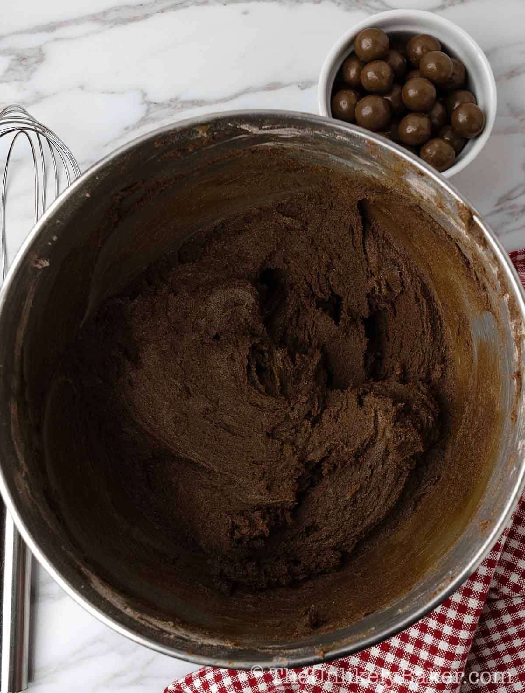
the white ceramic bowl @ 449,44_width = 3.4 inches.
breadth of the chocolate cookie dough @ 272,385 = 7.1 inches.
